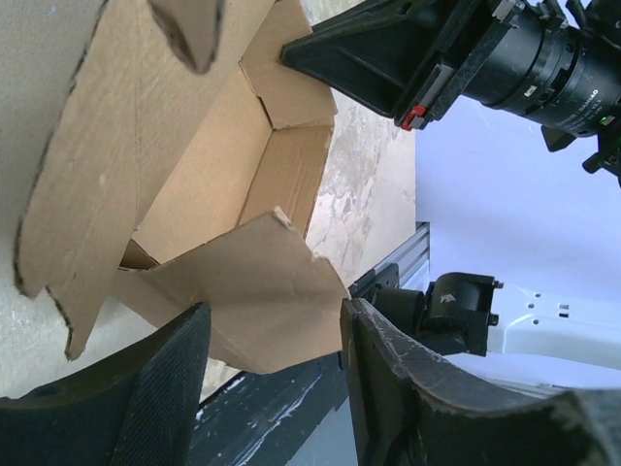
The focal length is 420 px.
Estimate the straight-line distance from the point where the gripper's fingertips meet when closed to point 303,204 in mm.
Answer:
131

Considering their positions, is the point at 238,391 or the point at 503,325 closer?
the point at 238,391

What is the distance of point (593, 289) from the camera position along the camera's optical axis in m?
0.667

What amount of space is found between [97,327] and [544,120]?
0.294 metres

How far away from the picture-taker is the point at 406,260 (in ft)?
2.232

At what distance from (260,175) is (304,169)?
3.1 centimetres

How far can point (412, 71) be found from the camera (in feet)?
0.821

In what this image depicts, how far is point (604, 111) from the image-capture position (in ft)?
0.835

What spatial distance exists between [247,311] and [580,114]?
238 mm

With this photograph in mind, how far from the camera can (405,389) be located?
7.8 cm

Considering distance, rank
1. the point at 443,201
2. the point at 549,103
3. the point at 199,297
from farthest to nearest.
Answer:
the point at 443,201 → the point at 549,103 → the point at 199,297

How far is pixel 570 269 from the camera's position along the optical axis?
67.7 cm

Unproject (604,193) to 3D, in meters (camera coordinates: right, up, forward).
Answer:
(0.441, 0.059, 0.625)

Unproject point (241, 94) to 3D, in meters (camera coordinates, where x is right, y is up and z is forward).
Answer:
(-0.046, 0.091, 0.274)

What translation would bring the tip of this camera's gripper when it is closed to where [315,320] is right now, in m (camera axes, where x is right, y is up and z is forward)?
(0.012, -0.008, 0.009)

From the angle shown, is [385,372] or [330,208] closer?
[385,372]

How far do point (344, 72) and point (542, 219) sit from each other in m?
0.554

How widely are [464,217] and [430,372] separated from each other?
70.9cm

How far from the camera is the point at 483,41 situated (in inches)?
8.58

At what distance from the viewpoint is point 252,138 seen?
0.289 m

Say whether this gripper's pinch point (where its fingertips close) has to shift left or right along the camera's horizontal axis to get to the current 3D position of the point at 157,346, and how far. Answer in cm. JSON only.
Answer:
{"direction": "left", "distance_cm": 2.7}

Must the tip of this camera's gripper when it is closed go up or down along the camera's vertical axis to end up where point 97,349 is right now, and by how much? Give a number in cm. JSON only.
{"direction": "down", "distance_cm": 3.6}

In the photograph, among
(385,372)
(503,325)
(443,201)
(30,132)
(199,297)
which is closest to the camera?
(385,372)

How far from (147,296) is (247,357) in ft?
0.163

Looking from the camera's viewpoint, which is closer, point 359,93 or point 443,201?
point 359,93

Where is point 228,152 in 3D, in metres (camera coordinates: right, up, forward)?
(-0.053, 0.051, 0.266)

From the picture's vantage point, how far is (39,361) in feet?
0.629
